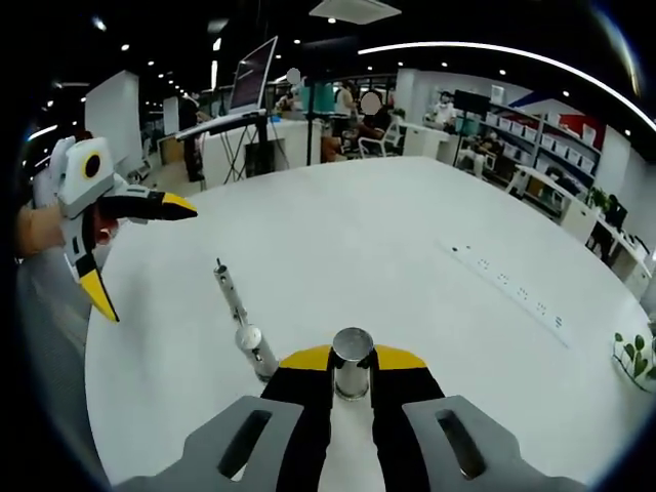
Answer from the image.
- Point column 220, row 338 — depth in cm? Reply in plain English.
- That's 17.7cm.
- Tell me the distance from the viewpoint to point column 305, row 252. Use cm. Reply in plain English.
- Point column 305, row 252 sits about 29.0cm away.
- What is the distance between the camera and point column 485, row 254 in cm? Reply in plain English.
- The camera is 31.2cm from point column 485, row 254.
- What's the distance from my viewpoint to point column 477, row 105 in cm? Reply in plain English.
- Around 240.6cm.
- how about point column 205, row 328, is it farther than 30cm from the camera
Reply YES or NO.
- NO.
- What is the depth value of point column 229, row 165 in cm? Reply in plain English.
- About 159.6cm from the camera.
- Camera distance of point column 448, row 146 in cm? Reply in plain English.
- 313.7cm.
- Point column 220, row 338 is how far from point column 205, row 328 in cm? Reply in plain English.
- ~2.4cm
